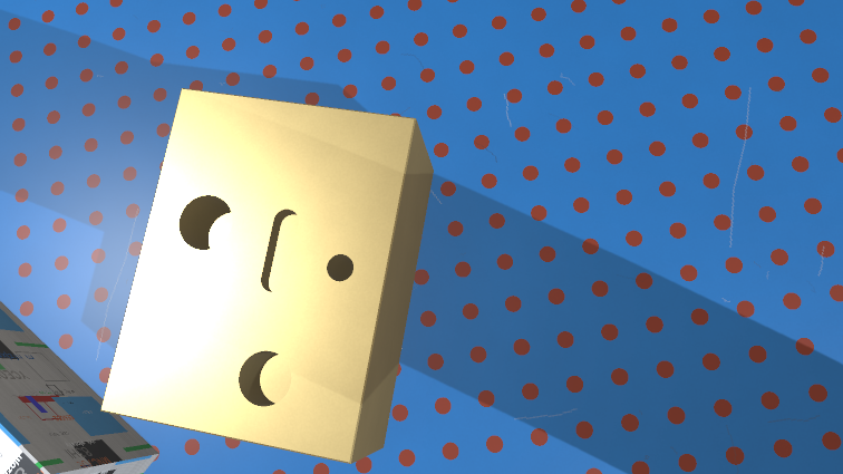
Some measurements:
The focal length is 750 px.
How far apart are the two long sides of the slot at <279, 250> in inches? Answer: 0.3 inches
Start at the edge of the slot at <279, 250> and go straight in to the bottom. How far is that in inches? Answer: 0.3 inches
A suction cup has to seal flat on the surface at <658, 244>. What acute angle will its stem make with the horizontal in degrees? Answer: 90 degrees
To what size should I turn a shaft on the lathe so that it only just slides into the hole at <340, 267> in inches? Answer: 0.4 inches
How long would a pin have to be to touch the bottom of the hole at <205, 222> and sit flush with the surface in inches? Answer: 1.0 inches
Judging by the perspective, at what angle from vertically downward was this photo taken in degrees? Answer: 13 degrees
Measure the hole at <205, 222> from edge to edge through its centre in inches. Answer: 0.7 inches
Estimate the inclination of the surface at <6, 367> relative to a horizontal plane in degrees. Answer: 90 degrees
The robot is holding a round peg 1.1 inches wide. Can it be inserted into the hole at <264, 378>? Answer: no
